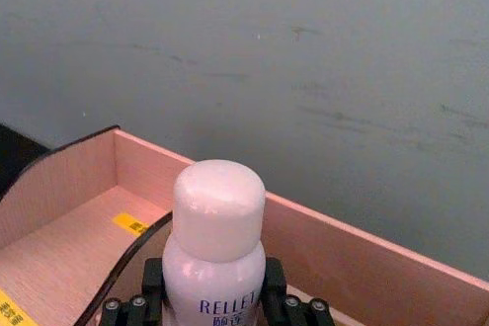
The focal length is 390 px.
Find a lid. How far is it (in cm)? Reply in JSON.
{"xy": [219, 194], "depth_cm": 13.6}
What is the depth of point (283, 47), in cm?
30.4
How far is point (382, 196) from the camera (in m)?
0.300
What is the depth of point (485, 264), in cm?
27.2
